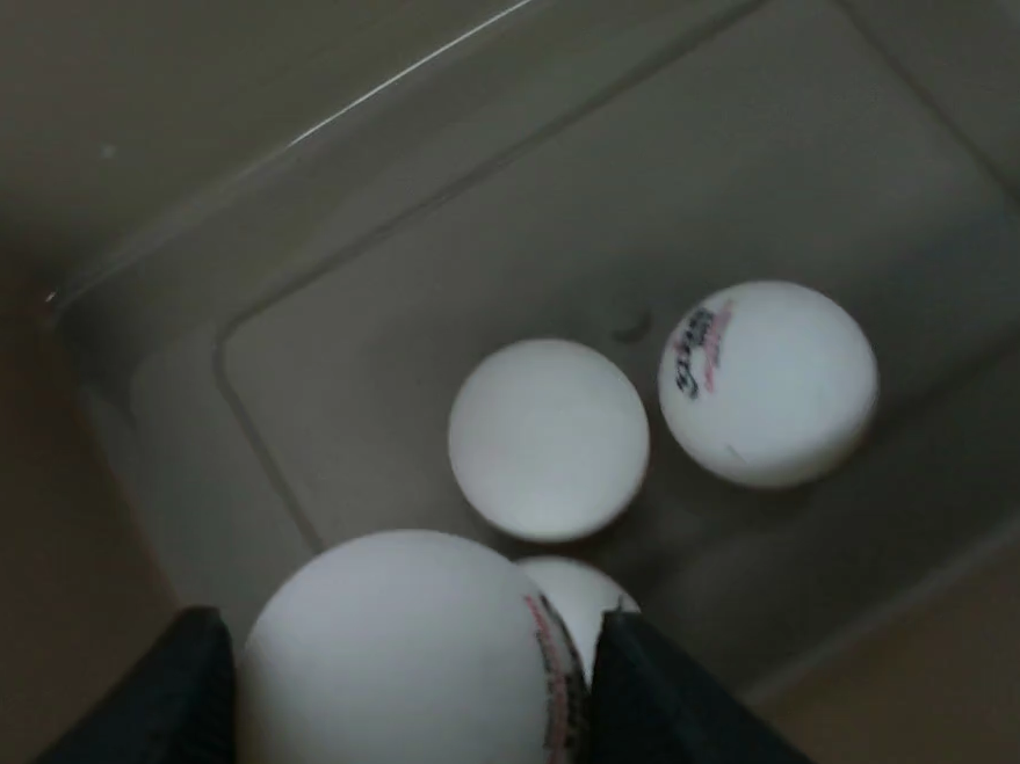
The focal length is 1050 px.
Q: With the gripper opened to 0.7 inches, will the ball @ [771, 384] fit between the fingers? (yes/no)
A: No
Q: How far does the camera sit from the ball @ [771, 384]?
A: 19.2 centimeters
